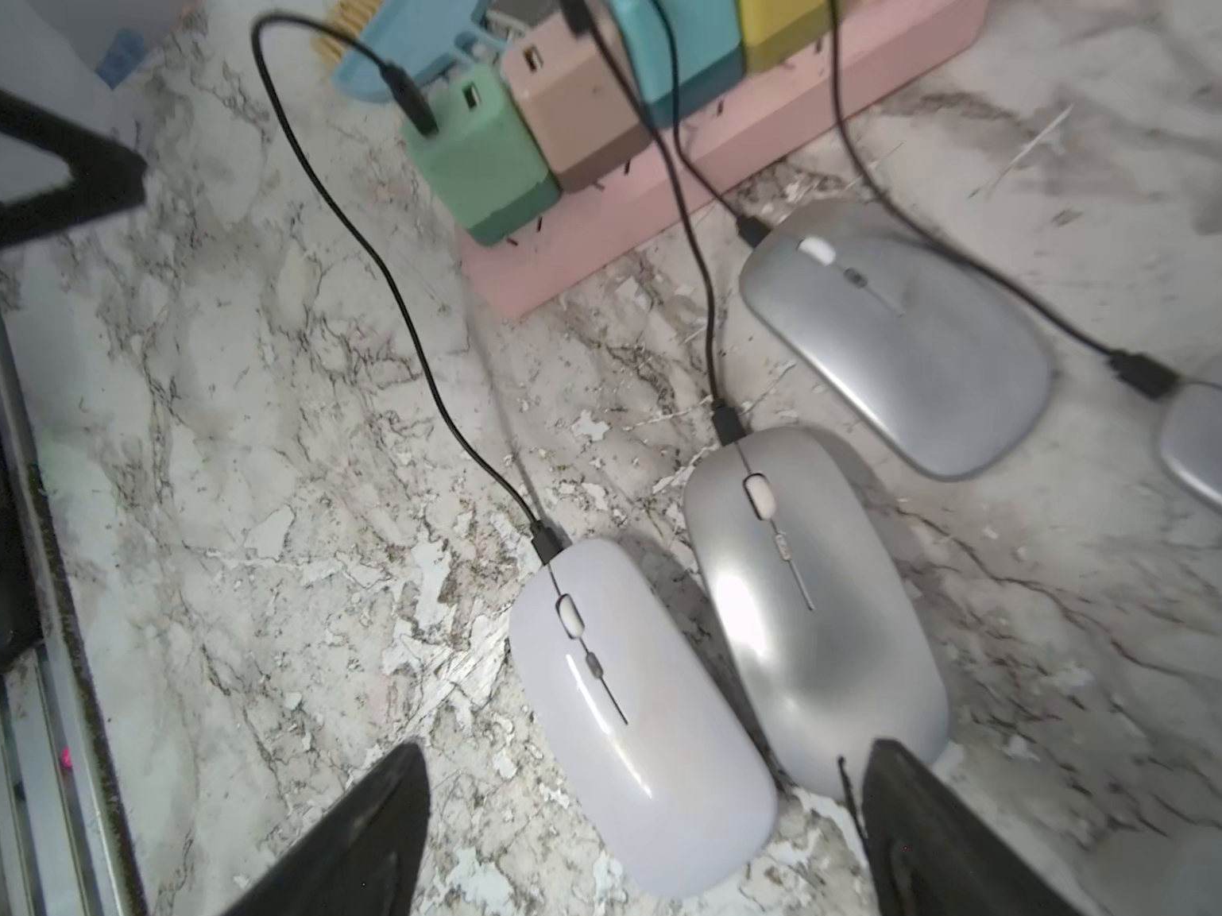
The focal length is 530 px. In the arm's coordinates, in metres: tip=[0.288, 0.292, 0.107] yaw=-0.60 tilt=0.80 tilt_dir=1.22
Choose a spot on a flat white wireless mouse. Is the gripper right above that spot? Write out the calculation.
Flat white wireless mouse: pixel (640, 717)
Going straight down, the gripper lands at: (693, 726)
Offset right in the image ≈ -0.016 m
Offset up in the image ≈ 0.002 m
Image right, in the arm's axes = (cos(yaw), sin(yaw)) = (cos(-0.60), sin(-0.60)) = (0.825, -0.565)
Image up, in the arm's axes = (-sin(yaw), cos(yaw)) = (0.565, 0.825)
Move = offset right × image right + offset up × image up = -0.016 × (0.825, -0.565) + 0.002 × (0.565, 0.825) = (-0.012, 0.011) m
Goal = tip + move = (0.288, 0.292) + (-0.012, 0.011) = (0.276, 0.303) m
Distance to move = √((-0.012)² + 0.011²) = 0.016 m
Lined up (within 0.02 m)? 0.016 < 0.02, so yes
